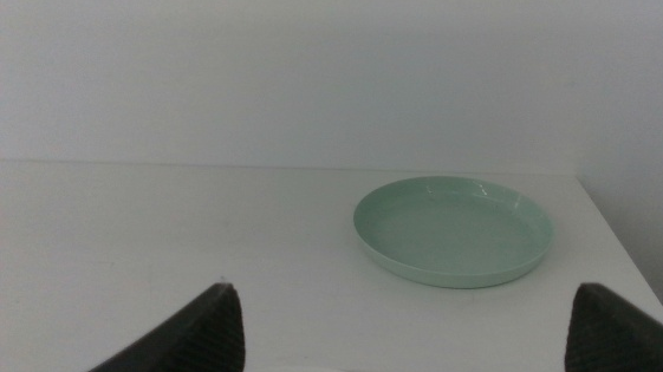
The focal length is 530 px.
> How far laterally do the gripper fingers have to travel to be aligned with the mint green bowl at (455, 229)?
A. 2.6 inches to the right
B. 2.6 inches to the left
A
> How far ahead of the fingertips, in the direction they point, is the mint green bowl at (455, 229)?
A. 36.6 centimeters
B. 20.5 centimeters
A
